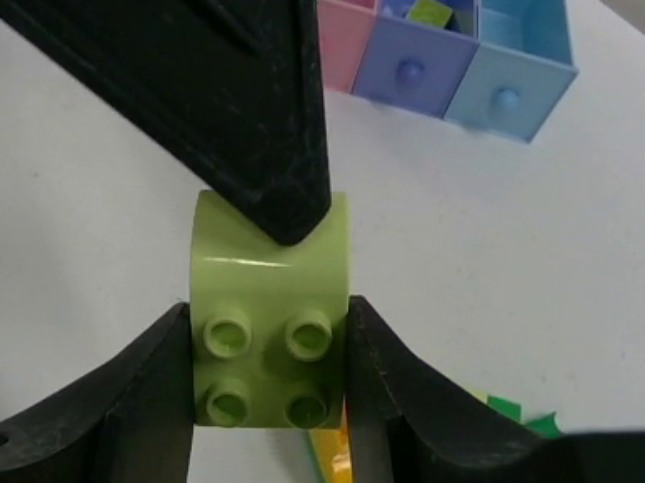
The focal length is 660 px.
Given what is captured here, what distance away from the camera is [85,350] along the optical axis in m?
0.351

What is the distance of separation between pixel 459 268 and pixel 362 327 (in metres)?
0.327

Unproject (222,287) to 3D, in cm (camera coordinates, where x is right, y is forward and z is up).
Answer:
(-2.0, 12.8, -0.9)

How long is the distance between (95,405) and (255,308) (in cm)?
4.7

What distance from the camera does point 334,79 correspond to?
1.660 feet

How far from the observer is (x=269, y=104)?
0.116 meters

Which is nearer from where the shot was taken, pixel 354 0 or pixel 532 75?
pixel 532 75

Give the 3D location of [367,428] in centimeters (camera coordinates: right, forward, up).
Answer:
(0.6, 9.6, -2.7)

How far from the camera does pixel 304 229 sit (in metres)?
0.125

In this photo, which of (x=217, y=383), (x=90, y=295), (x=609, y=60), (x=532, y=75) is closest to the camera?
(x=217, y=383)

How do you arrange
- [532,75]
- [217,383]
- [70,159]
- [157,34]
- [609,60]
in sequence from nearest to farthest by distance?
[157,34], [217,383], [70,159], [532,75], [609,60]

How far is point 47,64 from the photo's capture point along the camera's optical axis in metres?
0.465

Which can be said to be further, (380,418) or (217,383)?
(217,383)

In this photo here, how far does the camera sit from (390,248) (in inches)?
17.19

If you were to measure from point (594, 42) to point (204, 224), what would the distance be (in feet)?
1.987

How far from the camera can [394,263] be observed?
43.0 cm

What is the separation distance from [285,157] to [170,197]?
31.6 centimetres

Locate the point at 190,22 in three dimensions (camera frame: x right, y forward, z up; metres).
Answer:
(-0.022, 0.109, 0.037)

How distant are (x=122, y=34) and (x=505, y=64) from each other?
0.410 m

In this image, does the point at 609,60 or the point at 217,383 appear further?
the point at 609,60

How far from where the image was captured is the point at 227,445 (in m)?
0.340

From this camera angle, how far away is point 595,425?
0.395 m

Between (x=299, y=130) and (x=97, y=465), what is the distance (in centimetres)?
6.8
